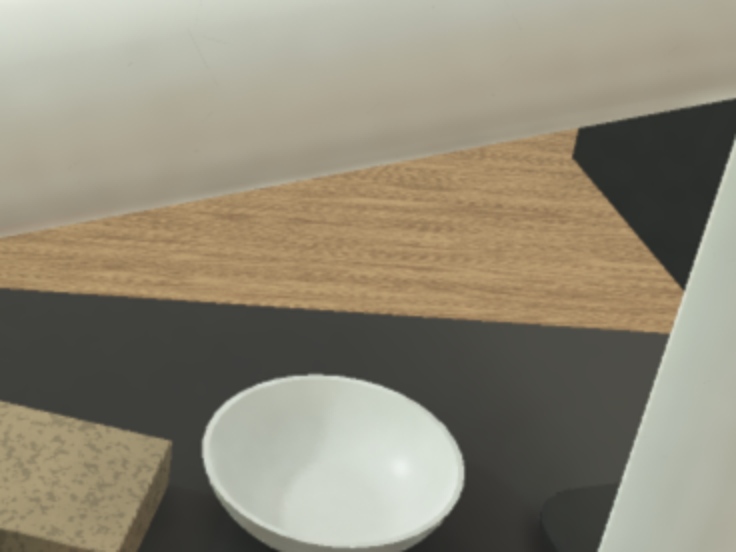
Please tell me whether pixel x=263, y=83 or the bowl at x=333, y=467 is farther from the camera. Answer in a sentence.
The bowl at x=333, y=467 is further away.
Which is closer to the camera if you compare the box at x=3, y=483 and pixel x=487, y=337? Answer in a sentence.
The box at x=3, y=483 is the nearer one.
From where the camera stands, is pixel x=231, y=231 or pixel x=543, y=537 closer? Answer in a sentence.
The nearer one is pixel x=543, y=537.
Need the closer of pixel x=161, y=551 and pixel x=219, y=65 to the camera. Tell me briefly.
Pixel x=219, y=65.
Can you estimate how far the bowl at x=333, y=467 is from the box at x=3, y=483 (centimeters)? Tell me briefly.
Estimated: 17.0 cm.
How far back from the lens is pixel x=721, y=109 (centimeters)? Tell me briefly.
Around 74.5 cm.
